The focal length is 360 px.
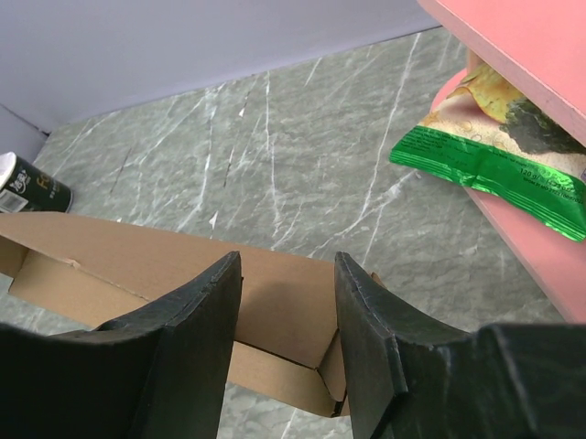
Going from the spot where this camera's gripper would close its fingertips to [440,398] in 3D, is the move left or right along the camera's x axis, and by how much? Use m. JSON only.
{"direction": "right", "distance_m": 0.023}

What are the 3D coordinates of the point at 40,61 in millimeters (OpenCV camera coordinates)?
(-479, -289, 658)

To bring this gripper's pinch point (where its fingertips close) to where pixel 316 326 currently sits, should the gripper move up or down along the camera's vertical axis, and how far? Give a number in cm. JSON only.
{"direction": "down", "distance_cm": 2.3}

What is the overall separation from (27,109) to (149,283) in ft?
2.694

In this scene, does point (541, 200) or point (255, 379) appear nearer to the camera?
point (255, 379)

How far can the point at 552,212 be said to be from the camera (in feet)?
0.847

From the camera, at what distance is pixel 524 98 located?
268 millimetres

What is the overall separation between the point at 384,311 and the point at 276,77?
564 millimetres

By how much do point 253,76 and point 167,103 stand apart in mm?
180

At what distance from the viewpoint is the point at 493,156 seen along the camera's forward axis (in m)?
0.284

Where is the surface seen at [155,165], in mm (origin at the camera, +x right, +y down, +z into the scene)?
(-235, -84, 583)

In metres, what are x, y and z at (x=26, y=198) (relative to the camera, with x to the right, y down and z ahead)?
(-0.424, -0.029, 0.550)

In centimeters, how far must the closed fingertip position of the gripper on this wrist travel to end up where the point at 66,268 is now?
17.2

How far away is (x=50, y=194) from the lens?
0.584 m

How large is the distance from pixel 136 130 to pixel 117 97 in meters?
0.115

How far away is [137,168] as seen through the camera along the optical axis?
59.8 cm

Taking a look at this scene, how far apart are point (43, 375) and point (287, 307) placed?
11.1 cm

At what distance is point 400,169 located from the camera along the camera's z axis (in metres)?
0.410

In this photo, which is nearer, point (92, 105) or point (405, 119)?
point (405, 119)

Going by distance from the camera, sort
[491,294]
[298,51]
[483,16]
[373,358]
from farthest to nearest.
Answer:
1. [298,51]
2. [491,294]
3. [483,16]
4. [373,358]

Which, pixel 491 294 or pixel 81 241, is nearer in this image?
pixel 81 241

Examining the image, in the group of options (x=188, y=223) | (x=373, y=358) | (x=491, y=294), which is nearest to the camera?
(x=373, y=358)

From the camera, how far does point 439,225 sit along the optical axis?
360 mm

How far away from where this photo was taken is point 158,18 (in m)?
0.564

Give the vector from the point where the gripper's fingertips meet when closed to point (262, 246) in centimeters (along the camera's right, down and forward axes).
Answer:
(-3.9, 1.5, 27.6)

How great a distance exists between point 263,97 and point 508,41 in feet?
1.394

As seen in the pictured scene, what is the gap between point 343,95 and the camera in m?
0.506
